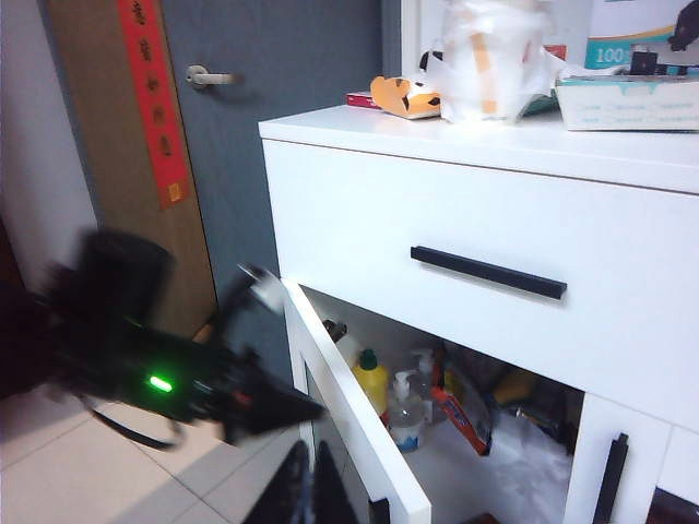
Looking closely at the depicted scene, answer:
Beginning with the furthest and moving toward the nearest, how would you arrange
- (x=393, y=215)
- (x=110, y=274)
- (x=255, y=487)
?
(x=255, y=487) > (x=393, y=215) > (x=110, y=274)

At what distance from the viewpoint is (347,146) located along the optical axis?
1.690ft

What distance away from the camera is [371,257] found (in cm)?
54.9

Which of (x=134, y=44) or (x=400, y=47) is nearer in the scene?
(x=400, y=47)

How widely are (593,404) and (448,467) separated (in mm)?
496

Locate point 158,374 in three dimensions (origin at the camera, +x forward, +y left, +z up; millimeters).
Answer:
(354, 140, -81)

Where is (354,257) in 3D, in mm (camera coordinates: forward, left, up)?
(568, 2, 4)

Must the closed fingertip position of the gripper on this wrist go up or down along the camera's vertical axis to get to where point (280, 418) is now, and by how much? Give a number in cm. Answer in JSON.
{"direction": "down", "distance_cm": 8.9}

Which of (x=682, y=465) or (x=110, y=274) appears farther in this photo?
(x=682, y=465)

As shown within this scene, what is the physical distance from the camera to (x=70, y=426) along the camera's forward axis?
5.763 ft

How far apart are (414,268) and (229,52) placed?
87.8 centimetres

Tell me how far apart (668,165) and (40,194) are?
211.2cm

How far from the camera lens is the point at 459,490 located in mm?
828

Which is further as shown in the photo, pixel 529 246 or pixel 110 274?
pixel 529 246

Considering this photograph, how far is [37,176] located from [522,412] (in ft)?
6.145

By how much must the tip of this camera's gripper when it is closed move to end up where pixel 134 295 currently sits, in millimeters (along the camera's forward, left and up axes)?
(240, 140, 14)

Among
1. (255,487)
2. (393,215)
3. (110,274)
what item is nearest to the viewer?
(110,274)

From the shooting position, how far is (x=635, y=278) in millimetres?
377

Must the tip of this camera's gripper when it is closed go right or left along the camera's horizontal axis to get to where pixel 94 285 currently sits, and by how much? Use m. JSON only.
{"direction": "left", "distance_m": 0.160}

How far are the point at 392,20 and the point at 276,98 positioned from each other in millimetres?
328

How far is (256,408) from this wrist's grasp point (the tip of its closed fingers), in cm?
31.1

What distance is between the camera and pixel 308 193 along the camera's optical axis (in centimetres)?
57.9

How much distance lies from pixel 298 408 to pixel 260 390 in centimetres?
3.7

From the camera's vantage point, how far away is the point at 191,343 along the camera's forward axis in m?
0.382

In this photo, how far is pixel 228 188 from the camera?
130.2cm

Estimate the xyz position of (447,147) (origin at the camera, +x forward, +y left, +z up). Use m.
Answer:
(0.441, -0.081, 0.100)

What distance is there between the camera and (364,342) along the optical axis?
0.827 metres
